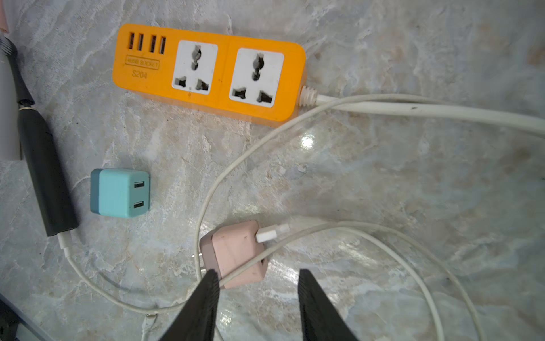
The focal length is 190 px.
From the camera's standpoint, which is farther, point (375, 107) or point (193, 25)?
point (193, 25)

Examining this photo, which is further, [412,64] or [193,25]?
[193,25]

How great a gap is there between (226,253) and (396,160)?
0.471ft

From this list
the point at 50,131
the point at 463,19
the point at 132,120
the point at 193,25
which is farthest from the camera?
the point at 50,131

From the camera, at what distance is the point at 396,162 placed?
0.141m

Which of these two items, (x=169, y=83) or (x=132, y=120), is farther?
(x=132, y=120)

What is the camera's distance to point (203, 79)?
142 millimetres

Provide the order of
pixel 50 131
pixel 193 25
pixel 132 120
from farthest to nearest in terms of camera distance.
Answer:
pixel 50 131
pixel 132 120
pixel 193 25

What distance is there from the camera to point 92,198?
17.7 cm

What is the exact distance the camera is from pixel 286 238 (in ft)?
0.534

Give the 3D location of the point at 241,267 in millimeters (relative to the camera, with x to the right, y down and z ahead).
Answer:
(-15, 69, 146)

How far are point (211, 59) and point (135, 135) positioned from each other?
4.57 inches

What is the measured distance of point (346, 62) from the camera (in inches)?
5.78

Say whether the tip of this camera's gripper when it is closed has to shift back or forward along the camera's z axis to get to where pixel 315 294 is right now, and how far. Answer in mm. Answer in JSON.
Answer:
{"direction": "back", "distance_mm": 20}

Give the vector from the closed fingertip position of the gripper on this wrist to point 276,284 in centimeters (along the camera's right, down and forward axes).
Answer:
(1.3, 4.2, 7.1)

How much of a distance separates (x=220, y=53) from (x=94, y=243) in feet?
0.776

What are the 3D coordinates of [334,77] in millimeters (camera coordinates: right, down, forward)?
(58, -68, 149)

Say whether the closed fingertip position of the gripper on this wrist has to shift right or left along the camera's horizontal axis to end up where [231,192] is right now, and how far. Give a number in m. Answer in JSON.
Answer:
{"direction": "left", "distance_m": 0.027}

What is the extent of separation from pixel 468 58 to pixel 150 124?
25.9 centimetres

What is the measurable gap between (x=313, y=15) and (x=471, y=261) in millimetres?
203

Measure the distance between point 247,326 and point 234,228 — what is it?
0.302ft

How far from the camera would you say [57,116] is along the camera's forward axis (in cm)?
22.2

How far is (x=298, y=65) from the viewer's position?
125mm

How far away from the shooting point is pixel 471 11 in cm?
12.7

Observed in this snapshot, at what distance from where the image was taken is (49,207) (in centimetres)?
20.2

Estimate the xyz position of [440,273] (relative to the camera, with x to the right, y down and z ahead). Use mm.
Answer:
(130, 69, 137)

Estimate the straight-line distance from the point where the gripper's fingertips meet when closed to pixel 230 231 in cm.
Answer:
6.0
